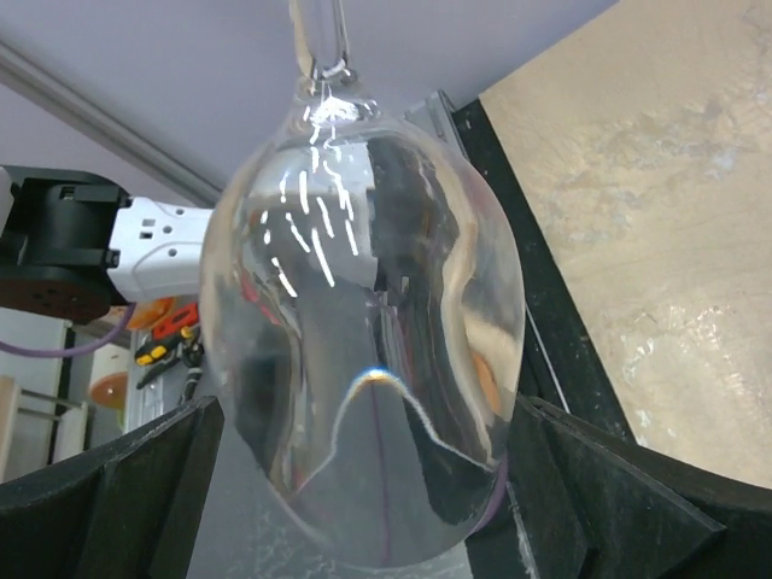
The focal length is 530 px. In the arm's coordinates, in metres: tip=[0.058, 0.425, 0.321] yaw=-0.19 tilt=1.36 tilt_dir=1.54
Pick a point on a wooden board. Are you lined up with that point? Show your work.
Wooden board: at (683, 123)
Where the gripper would land if it went straight down: (618, 500)
Offset right in the image ≈ 0.118 m
Offset up in the image ≈ 0.294 m
Image right, in the arm's axes = (cos(yaw), sin(yaw)) = (cos(-0.19), sin(-0.19)) = (0.982, -0.189)
Image up, in the arm's axes = (-sin(yaw), cos(yaw)) = (0.189, 0.982)
Move = offset right * image right + offset up * image up = 0.118 * (0.982, -0.189) + 0.294 * (0.189, 0.982) = (0.171, 0.266) m
New position = tip + move = (0.058, 0.425) + (0.171, 0.266) = (0.229, 0.691) m
Length of the move = sqrt(0.171^2 + 0.266^2) = 0.316 m
Lined up (within 0.02 m)? 0.316 >= 0.02, so no
